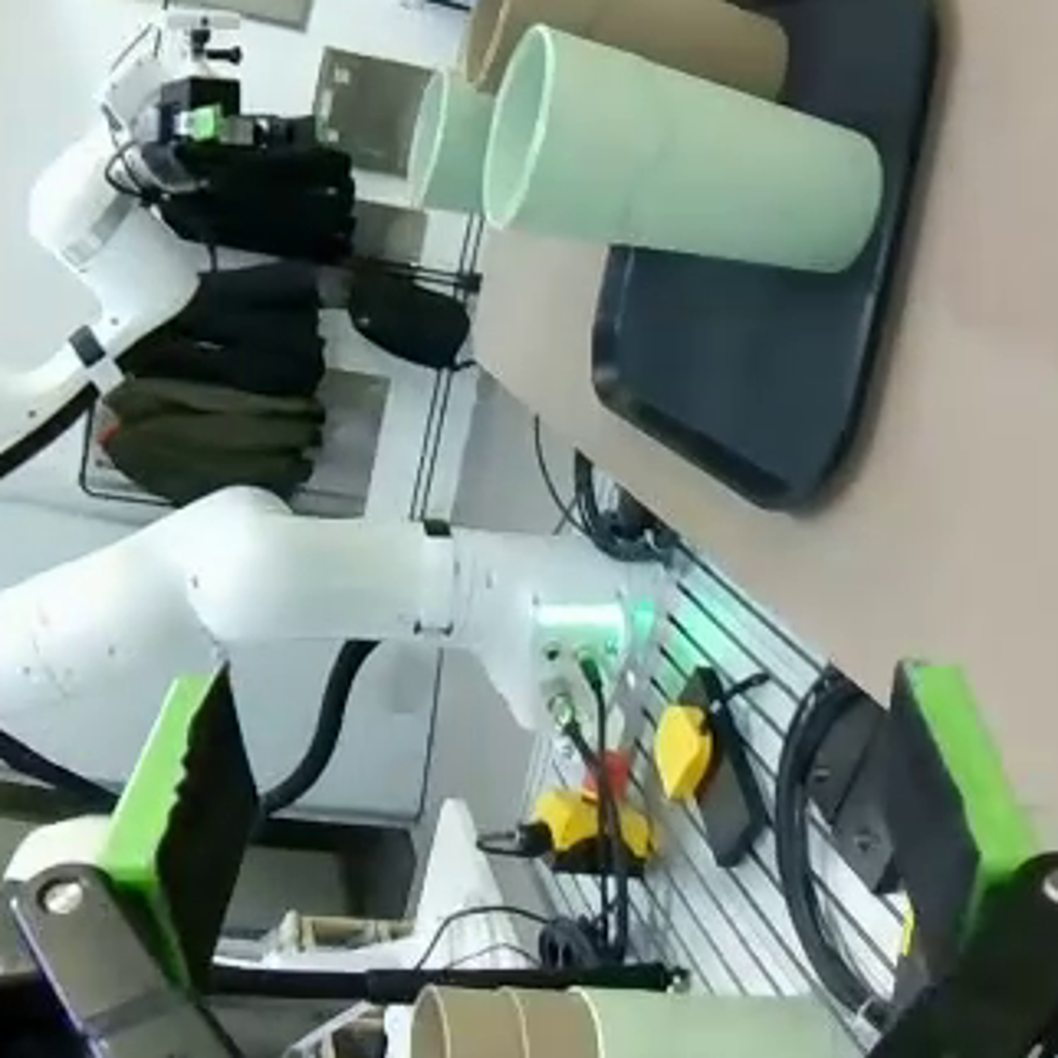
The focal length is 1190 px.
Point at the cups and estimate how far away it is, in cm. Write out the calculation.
Position in the image: (675, 182)
Edges: (668, 252), (699, 81)
Apparent span = √((699 − 668)² + (252 − 81)²) = 174 px
Actual span ≈ 7.3 cm
Distance = focal length × actual span / apparent span = 1190 × 7.3 / 174 = 49.9 cm
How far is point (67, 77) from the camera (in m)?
4.153
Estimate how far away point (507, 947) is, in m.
1.032
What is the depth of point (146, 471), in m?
4.162
